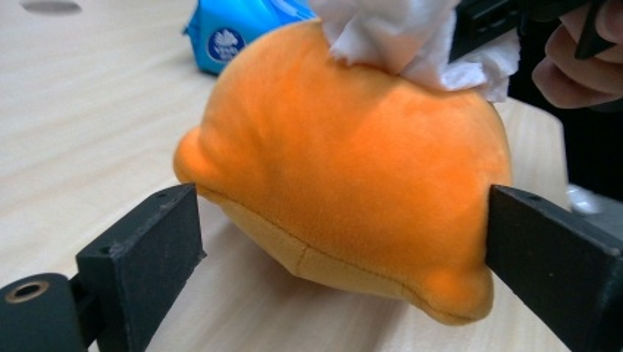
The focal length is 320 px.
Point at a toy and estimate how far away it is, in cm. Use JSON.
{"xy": [346, 183], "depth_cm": 8.3}
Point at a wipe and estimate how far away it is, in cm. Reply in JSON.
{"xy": [396, 37], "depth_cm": 8.8}
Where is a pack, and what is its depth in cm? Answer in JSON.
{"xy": [235, 27], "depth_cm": 25.0}
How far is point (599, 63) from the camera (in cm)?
13.7
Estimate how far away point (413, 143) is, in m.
0.081
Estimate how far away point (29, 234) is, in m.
0.145
